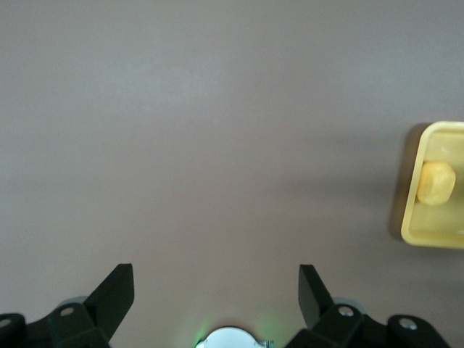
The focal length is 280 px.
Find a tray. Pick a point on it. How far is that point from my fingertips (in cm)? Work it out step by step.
Where the fingertips would meet: at (216, 283), depth ≈ 16.4 cm
Tray: at (436, 238), depth ≈ 60.1 cm
Ahead = object depth − fingertip depth = 60.1 − 16.4 = 43.7 cm
Right of the fingertips ≈ 44.6 cm
Down from the fingertips ≈ 7.1 cm
Distance = √(ahead² + right² + down²) = √(43.7² + 44.6² + 7.1²) = 62.8 cm
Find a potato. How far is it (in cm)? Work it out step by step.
Pixel: (437, 182)
Opposite edges: (432, 205), (440, 161)
Size in the image = √((440 − 432)² + (205 − 161)²) = 45 px
Actual size ≈ 8.9 cm
Distance from the camera = focal length × actual size ÷ size in the image = 280 × 8.9 ÷ 45 = 55.4 cm
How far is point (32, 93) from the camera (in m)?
0.619
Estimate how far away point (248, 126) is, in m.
0.594
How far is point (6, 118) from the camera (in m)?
0.638
